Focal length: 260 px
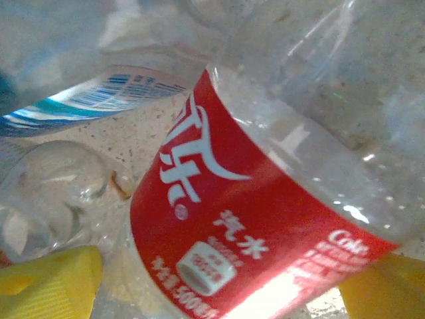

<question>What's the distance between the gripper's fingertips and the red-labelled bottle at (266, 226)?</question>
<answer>About 47 mm.</answer>
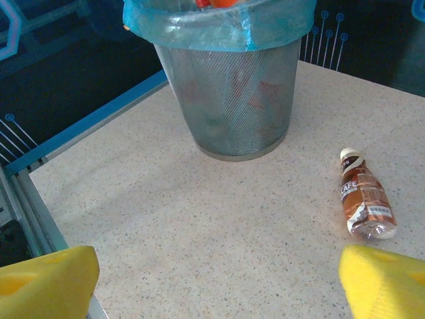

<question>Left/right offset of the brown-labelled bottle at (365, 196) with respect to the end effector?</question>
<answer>Right: 207 mm.</answer>
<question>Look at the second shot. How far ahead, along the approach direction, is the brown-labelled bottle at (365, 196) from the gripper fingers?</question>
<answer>About 231 mm.</answer>
